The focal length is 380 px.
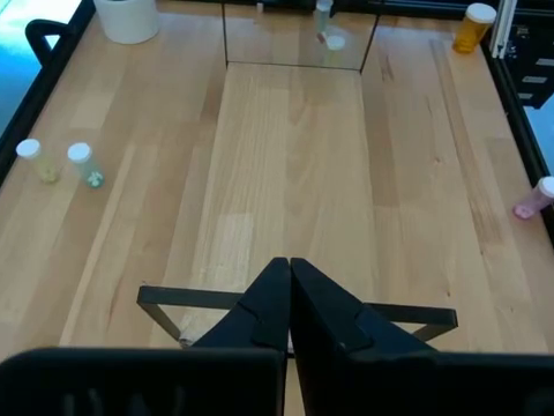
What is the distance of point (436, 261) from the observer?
0.46m

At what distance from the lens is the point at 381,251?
18.05 inches

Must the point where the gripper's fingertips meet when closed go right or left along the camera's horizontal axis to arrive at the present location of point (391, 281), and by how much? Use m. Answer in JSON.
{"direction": "right", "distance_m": 0.129}

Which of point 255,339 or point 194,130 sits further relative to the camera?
point 194,130

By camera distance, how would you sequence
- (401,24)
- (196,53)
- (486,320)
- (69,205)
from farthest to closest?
(401,24) > (196,53) > (69,205) > (486,320)

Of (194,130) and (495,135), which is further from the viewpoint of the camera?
(495,135)

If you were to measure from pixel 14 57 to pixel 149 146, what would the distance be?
1601mm

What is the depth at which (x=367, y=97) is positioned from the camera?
1.969 ft

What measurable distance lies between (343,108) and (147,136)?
0.28 metres

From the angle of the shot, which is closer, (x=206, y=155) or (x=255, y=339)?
(x=255, y=339)

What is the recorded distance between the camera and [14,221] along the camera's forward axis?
44.2 centimetres

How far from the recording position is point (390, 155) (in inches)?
21.27

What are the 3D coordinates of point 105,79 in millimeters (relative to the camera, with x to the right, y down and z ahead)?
(-275, -206, 583)

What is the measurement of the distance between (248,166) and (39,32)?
455 millimetres

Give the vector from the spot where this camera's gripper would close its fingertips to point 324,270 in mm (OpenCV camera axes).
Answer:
(45, 45, 283)

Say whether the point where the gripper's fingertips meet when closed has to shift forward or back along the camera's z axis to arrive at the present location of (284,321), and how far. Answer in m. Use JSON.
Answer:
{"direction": "back", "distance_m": 0.042}

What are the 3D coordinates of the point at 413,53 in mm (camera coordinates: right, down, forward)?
(238, -269, 667)

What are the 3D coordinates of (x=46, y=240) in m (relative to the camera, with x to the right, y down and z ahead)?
(-0.277, 0.040, 0.432)

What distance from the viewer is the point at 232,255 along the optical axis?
15.50 inches

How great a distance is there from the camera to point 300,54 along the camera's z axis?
646 mm

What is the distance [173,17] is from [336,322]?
74.4cm

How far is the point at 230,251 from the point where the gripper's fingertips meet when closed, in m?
0.29

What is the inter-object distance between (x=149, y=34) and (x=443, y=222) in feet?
1.85

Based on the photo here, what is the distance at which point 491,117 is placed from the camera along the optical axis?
1.960 feet

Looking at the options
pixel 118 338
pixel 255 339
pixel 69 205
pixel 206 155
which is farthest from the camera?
pixel 206 155

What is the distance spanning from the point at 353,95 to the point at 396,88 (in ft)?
0.41

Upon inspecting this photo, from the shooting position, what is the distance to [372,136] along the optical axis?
0.56 m
